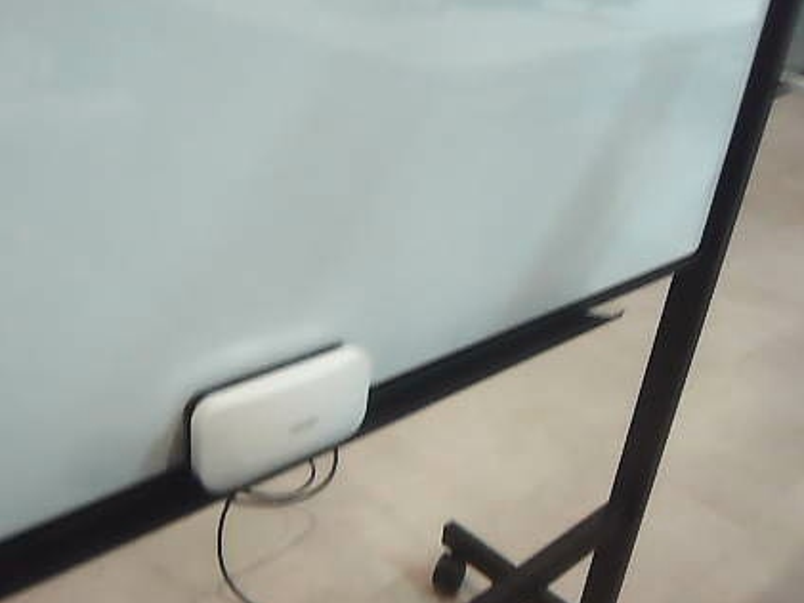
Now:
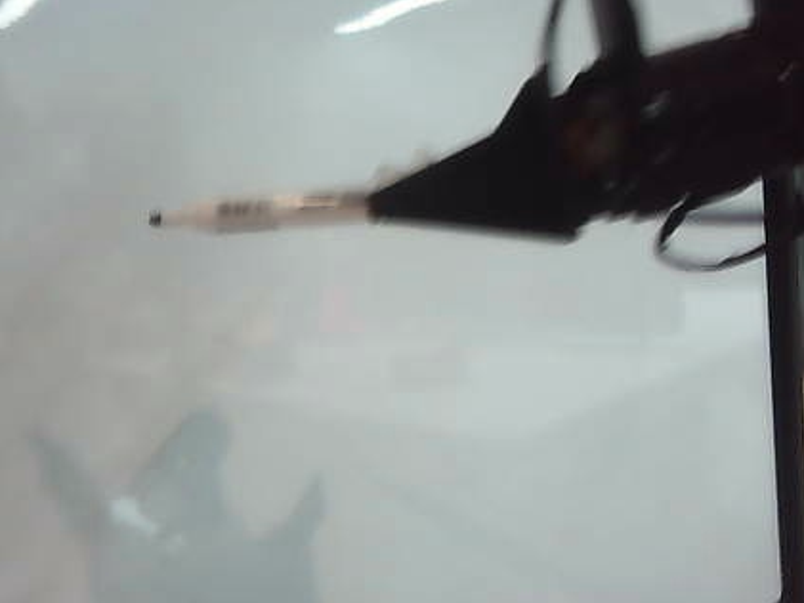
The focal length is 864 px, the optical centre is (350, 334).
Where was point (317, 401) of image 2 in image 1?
out of view
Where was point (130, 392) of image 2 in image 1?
out of view
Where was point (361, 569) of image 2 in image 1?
[287, 53]
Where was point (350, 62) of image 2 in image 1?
out of view
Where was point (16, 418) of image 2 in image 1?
out of view
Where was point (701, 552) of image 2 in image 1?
[643, 175]
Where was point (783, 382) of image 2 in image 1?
[781, 7]
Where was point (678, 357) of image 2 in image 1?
out of view
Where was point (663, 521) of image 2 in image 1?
[620, 126]
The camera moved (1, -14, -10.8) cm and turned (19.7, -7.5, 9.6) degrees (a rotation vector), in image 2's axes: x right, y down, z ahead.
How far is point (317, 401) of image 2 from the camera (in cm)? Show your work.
In image 1: out of view, so can't triangulate
Depth by eye ≈ 54.6 cm
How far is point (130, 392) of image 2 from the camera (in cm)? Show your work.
In image 1: out of view, so can't triangulate
Depth by eye ≈ 46.9 cm
